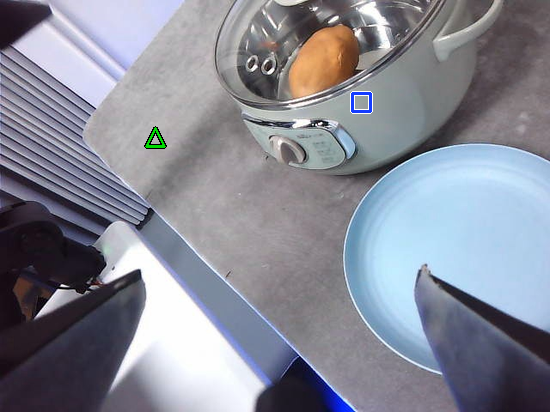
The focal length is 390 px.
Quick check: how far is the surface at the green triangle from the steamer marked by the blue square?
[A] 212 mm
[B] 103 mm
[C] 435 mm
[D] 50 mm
[C]

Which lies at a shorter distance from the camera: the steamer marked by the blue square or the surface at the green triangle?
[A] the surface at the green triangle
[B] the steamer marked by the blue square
[B]

